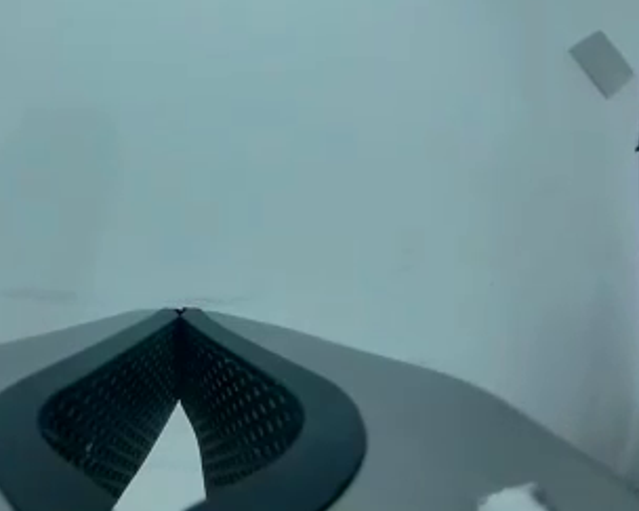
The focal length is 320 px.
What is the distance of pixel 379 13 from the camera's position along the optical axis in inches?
25.79

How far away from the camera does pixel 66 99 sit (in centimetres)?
39.2

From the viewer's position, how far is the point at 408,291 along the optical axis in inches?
24.67

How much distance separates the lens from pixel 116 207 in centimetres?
43.6

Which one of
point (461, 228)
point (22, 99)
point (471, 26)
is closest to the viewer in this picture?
point (22, 99)

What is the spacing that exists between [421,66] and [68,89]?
0.770 metres

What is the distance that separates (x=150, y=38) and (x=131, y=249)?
0.416 meters

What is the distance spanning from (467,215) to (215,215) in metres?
0.509

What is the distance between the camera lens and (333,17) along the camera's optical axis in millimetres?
606

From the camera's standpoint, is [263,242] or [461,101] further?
[461,101]

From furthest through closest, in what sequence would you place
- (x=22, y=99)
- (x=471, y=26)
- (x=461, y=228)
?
(x=471, y=26) > (x=461, y=228) > (x=22, y=99)

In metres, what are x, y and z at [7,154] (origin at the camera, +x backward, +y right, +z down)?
(-0.353, -0.532, -0.146)

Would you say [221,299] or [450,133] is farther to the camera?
[450,133]

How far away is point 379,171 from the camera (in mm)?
615

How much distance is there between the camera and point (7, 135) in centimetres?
35.0

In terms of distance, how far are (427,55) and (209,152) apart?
1.891 ft

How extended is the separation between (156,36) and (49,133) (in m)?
0.291

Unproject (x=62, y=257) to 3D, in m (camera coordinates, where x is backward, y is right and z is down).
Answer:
(-0.403, -0.397, 0.029)

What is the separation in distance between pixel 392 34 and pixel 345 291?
57.5 centimetres

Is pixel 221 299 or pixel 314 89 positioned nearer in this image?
pixel 221 299

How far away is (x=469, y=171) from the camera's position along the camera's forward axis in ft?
2.302

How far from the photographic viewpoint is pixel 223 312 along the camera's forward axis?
500 millimetres

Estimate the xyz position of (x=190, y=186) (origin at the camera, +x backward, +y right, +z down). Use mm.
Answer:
(-482, -206, -108)
